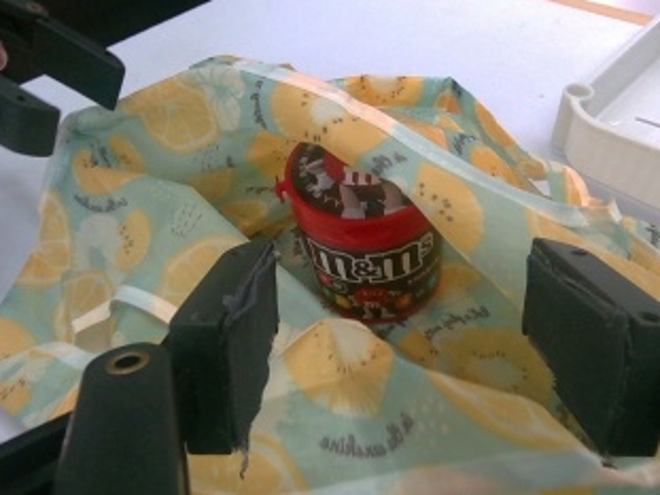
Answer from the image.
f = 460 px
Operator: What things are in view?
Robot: Red M&M's tub, fruit-print bag, black gripper jaws, off-white tray, pale tabletop
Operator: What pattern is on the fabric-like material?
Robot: It has yellow citrus fruit slices and dark writing on a pale green background.
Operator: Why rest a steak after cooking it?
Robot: Resting helps the meat hold on to its juices when it is cut.
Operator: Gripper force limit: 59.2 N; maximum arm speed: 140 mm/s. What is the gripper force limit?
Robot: The gripper force limit is 59.2 N.
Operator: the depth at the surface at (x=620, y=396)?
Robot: 2.7 inches
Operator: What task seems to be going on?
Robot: Handling a candy tub in a bag
